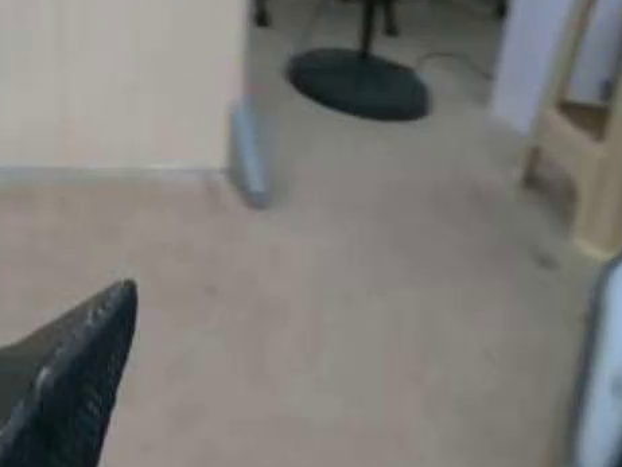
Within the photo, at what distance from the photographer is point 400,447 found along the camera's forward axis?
78.3 cm

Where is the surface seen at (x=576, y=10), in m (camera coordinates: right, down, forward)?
(0.537, -0.336, 1.341)

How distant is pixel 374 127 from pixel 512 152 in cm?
35.9

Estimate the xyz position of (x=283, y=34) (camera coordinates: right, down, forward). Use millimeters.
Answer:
(-86, -470, 2149)

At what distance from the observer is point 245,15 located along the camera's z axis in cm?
120.8

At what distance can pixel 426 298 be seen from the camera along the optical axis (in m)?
1.06

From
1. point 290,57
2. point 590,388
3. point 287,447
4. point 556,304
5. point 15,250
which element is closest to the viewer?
point 590,388

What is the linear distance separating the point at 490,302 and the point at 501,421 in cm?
25.9

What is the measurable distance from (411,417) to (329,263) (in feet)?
1.03

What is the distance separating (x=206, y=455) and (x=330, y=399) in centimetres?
17.9

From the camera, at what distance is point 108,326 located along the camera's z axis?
108 mm

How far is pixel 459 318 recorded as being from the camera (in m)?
1.03

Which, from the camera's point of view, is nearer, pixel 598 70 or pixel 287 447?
pixel 287 447

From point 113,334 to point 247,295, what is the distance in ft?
2.86

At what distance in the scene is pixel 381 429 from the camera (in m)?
0.80

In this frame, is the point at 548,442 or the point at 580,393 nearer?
the point at 580,393

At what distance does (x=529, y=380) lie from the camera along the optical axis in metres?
0.93

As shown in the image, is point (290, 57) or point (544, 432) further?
point (290, 57)

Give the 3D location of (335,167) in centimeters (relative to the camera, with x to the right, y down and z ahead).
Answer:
(5.3, -10.1, 141.0)

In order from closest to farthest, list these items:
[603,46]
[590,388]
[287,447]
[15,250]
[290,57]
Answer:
[590,388]
[287,447]
[15,250]
[603,46]
[290,57]

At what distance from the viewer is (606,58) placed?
147.1cm

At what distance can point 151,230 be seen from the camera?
1076 mm

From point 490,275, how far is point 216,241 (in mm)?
477
